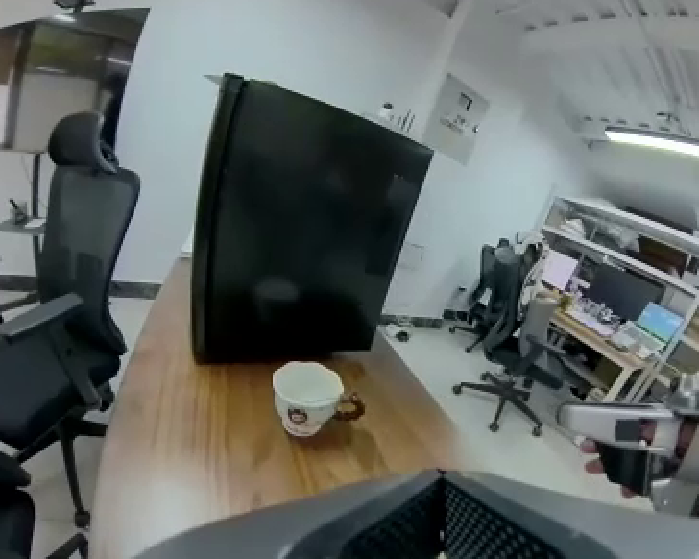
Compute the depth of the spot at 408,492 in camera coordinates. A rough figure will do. 8 cm
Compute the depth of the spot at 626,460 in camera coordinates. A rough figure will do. 14 cm
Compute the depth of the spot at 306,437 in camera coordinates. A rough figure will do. 43 cm
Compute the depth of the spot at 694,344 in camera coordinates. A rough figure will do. 129 cm
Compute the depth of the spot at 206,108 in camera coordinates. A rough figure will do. 177 cm
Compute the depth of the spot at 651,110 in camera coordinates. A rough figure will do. 170 cm
